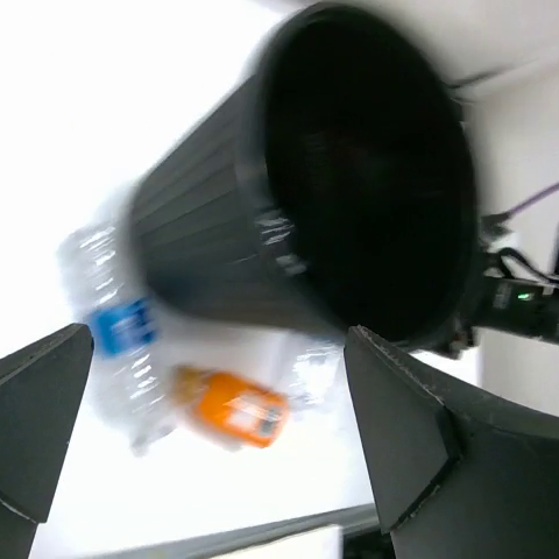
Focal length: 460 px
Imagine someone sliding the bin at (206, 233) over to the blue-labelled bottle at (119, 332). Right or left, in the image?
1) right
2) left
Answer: 2
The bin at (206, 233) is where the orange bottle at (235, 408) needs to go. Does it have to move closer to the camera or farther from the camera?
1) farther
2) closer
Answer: 2
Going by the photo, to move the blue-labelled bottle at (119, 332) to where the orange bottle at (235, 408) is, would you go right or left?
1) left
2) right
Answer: 2
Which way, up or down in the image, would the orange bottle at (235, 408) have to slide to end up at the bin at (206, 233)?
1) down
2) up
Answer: 2
